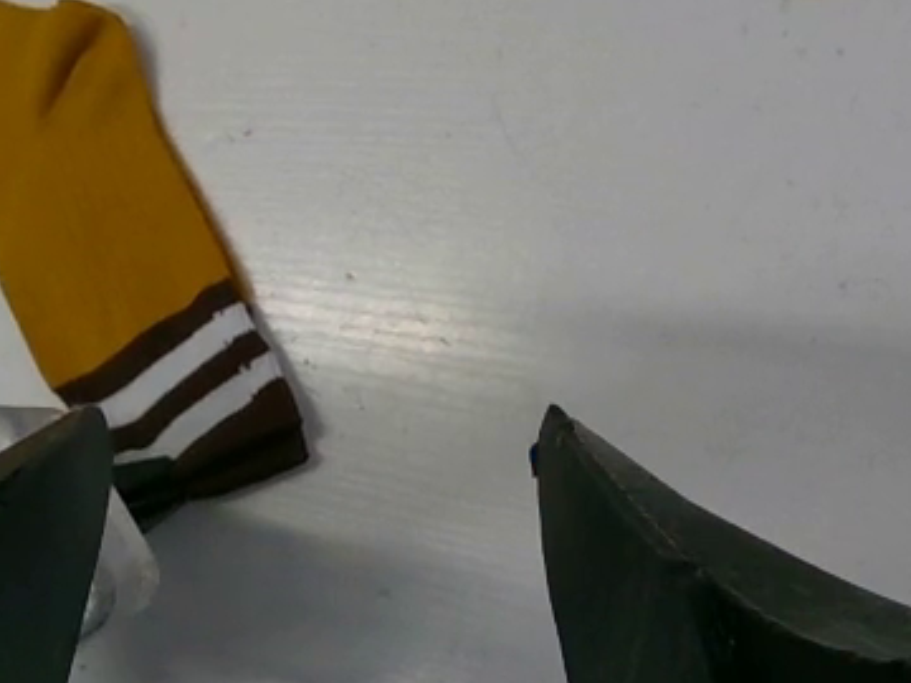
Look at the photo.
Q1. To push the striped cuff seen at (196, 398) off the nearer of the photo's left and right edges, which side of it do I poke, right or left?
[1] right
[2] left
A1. [1] right

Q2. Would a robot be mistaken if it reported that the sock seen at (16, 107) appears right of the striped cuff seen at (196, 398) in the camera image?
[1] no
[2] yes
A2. [2] yes

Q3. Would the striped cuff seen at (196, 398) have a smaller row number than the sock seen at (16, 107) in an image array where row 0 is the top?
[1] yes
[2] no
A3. [2] no

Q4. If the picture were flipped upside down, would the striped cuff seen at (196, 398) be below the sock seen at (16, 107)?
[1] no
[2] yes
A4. [1] no

